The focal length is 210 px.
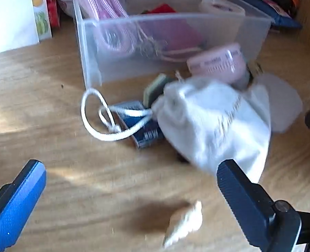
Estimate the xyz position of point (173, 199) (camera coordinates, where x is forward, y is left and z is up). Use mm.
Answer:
(148, -15, -54)

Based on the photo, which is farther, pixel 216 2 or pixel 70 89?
pixel 216 2

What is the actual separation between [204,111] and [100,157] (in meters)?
0.09

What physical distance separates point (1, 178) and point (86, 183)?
0.246 ft

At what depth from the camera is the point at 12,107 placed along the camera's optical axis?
186mm

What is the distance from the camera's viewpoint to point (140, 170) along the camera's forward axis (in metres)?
0.16

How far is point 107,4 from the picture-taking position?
8.79 inches

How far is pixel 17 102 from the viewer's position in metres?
0.19

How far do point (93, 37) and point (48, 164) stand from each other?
116 millimetres

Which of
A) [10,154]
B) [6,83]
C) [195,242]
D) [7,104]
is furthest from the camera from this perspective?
[6,83]

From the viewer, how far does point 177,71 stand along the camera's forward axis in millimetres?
240

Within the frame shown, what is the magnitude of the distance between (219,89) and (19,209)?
15.7 centimetres

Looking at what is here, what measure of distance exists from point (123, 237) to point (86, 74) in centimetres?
15.1

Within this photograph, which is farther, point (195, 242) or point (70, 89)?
point (70, 89)

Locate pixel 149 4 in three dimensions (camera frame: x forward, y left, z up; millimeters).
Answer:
(312, 6, 203)

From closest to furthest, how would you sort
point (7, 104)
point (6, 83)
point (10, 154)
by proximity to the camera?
1. point (10, 154)
2. point (7, 104)
3. point (6, 83)

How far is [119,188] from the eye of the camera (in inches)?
5.89

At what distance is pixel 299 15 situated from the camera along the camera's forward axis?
0.36 meters

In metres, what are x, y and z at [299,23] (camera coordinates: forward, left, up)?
(0.373, -0.360, 0.230)

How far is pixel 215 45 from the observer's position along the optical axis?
0.24 meters

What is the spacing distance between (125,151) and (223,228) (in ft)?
0.33

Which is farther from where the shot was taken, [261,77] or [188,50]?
[188,50]

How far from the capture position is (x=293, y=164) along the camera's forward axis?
17.4 cm
